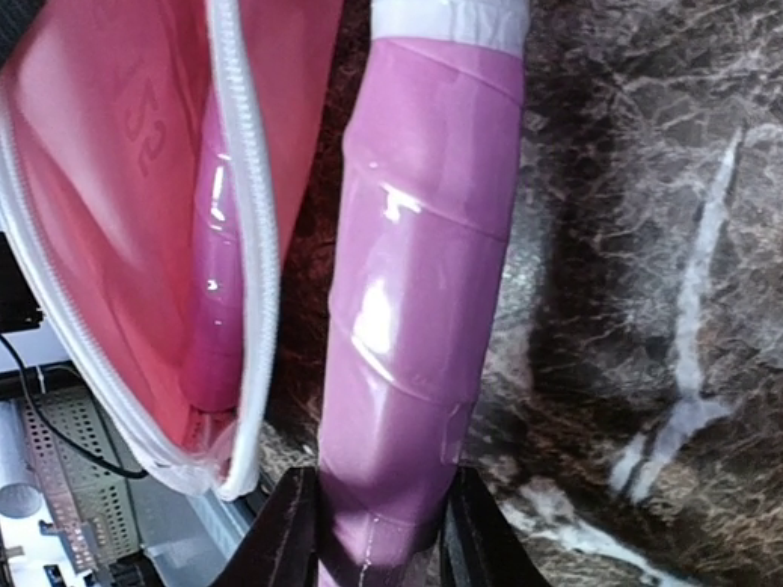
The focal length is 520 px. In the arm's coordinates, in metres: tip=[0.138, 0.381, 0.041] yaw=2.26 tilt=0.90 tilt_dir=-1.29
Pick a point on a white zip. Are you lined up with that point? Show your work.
White zip: at (245, 166)
Spot straight below the gripper: (482, 434)
Offset right in the image ~ -0.027 m
Offset up in the image ~ 0.063 m
Image right, in the arm's axes = (cos(yaw), sin(yaw)) = (cos(2.26), sin(2.26)) = (-0.636, 0.772)
Image up, in the arm's axes = (-sin(yaw), cos(yaw)) = (-0.772, -0.636)
Move = offset right * image right + offset up * image up = -0.027 * (-0.636, 0.772) + 0.063 * (-0.772, -0.636) = (-0.031, -0.061) m
Goal = tip + move = (0.138, 0.381) + (-0.031, -0.061) = (0.107, 0.320) m
Distance to move = sqrt((-0.031)**2 + (-0.061)**2) = 0.068 m
Lined up (within 0.02 m)? 0.068 >= 0.02, so no
